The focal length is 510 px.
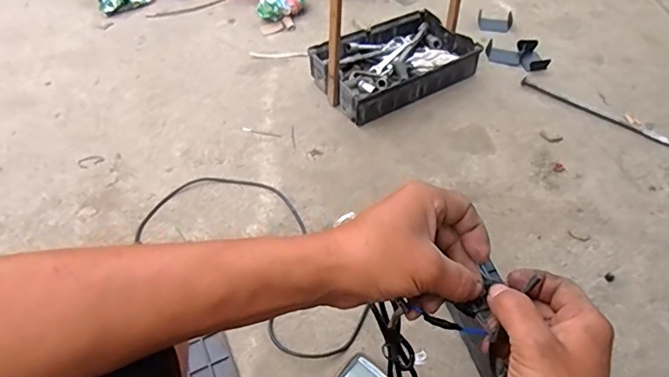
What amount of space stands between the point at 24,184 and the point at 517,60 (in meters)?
1.028

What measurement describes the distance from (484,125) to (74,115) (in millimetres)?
827

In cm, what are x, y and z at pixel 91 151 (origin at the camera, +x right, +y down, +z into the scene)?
(-45.3, -6.8, 101.3)

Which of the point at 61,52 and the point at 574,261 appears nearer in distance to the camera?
the point at 574,261

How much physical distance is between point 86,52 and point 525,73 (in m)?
0.983

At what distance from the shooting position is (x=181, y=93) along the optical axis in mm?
1109

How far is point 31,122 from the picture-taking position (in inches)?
42.09

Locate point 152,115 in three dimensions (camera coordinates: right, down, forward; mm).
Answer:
(-360, -146, 1067)

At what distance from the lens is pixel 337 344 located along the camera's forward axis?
777 mm

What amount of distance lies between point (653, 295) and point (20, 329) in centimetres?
85.9

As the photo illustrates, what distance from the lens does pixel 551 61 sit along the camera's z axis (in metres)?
1.123

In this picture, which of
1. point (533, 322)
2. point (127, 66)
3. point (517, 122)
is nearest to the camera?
point (533, 322)

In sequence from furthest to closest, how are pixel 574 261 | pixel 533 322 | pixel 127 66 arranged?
pixel 127 66 → pixel 574 261 → pixel 533 322

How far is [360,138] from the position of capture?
102.7 centimetres

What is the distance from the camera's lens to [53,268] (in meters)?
0.282

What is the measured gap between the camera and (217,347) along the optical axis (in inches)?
30.49

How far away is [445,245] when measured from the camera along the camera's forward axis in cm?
36.9

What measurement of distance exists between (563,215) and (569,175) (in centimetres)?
9.7

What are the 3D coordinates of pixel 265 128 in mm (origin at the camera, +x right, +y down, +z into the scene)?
(-133, -119, 1031)

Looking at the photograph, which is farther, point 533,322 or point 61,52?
point 61,52

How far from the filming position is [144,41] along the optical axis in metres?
1.207

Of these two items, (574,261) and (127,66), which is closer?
(574,261)

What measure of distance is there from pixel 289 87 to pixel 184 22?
34.1cm
